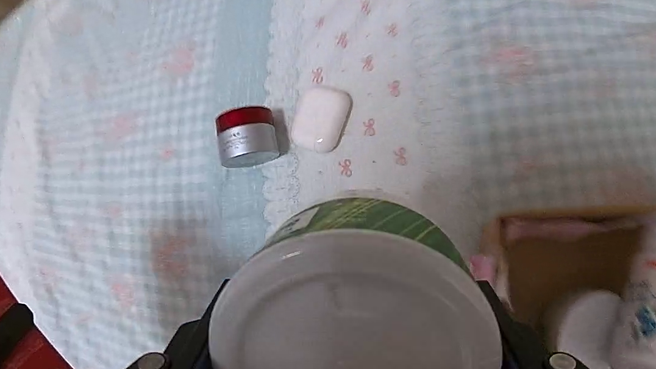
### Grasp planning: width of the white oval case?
About 4.8 cm

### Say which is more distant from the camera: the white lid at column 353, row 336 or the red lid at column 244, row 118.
The red lid

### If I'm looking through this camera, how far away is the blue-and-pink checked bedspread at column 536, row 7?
About 29.3 cm

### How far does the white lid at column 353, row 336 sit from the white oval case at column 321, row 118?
About 26.2 cm

